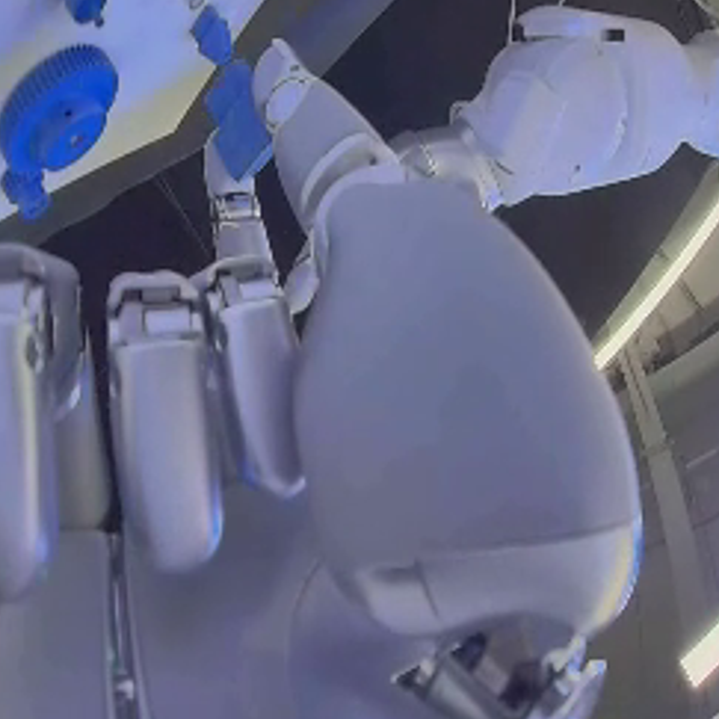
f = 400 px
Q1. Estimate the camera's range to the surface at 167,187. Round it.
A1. It's roughly 83 centimeters from the lens.

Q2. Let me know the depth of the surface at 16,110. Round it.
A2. I'd estimate 10 centimeters.

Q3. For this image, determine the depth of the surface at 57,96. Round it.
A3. It's about 11 centimeters away.

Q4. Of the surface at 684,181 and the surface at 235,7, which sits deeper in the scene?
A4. The surface at 684,181 is deeper.

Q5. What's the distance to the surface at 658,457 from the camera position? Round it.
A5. That's 213 centimeters.

